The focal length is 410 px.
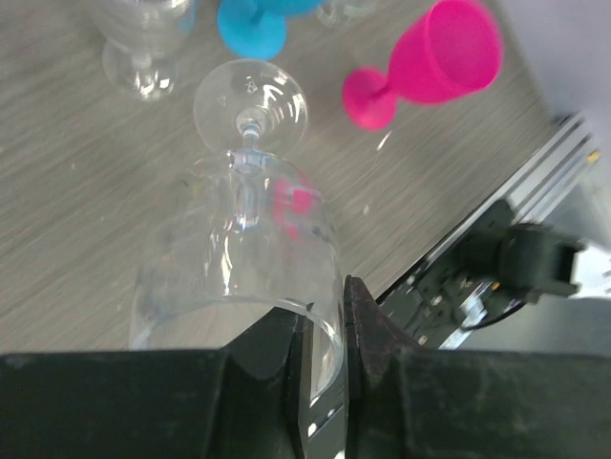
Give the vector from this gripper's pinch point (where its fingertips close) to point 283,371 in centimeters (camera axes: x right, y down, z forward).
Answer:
(-1.0, 0.3, -8.5)

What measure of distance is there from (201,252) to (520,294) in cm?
41.3

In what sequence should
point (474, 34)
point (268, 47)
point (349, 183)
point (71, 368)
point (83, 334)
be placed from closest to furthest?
1. point (71, 368)
2. point (474, 34)
3. point (83, 334)
4. point (268, 47)
5. point (349, 183)

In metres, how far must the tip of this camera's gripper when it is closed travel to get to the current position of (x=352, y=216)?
0.35

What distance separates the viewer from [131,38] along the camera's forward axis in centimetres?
28.5

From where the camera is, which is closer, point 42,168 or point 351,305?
point 351,305

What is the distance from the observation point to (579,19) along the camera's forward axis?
542mm

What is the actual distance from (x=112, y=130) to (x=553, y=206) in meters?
0.61

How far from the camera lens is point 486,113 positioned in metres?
0.56

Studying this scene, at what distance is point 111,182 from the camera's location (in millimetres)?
399

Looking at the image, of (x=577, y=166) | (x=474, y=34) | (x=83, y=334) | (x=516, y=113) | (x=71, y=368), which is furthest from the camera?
(x=577, y=166)

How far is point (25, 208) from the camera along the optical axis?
14.79 inches

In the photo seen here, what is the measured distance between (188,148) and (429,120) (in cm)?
30.4

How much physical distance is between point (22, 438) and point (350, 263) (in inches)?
18.33

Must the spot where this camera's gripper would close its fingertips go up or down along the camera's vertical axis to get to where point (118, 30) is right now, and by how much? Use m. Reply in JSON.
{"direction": "up", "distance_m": 0.151}

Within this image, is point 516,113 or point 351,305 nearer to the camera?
point 351,305

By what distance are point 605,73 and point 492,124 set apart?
0.594ft

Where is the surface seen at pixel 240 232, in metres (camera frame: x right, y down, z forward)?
(-0.018, 0.001, 0.119)

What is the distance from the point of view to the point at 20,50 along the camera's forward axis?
1.227ft

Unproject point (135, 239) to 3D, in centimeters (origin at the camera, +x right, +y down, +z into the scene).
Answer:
(-16.3, 1.0, 40.7)

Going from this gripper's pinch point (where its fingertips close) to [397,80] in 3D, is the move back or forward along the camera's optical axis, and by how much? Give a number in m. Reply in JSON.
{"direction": "forward", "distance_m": 0.239}

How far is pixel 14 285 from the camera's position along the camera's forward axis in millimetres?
373

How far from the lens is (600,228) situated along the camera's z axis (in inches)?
25.91

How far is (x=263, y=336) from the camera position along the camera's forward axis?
89mm

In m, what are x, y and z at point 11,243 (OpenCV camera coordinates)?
(-0.254, 0.012, 0.373)

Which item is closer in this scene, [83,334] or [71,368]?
[71,368]

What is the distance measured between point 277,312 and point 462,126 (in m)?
0.52
